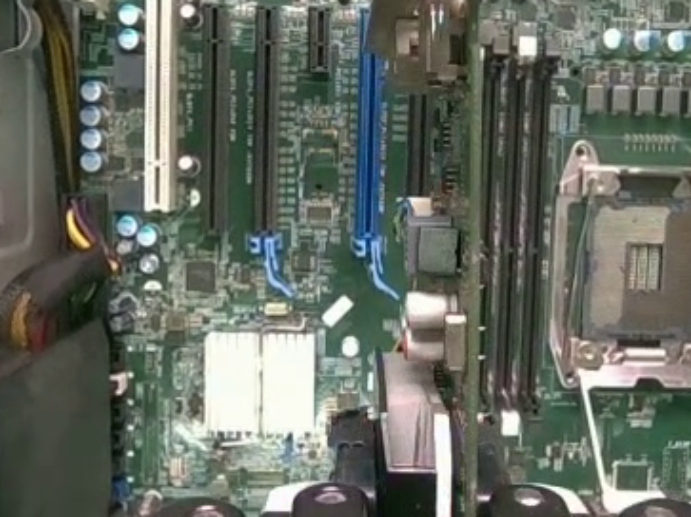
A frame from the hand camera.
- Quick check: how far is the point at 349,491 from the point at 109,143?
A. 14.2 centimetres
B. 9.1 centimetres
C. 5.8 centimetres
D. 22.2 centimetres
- D
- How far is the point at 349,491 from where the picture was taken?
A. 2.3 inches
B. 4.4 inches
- B
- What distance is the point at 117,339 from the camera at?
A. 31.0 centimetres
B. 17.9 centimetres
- A
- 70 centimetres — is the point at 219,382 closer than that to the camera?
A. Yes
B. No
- A
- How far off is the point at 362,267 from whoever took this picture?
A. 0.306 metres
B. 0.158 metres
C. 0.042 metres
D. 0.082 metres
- A
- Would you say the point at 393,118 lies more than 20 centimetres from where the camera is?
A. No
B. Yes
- B
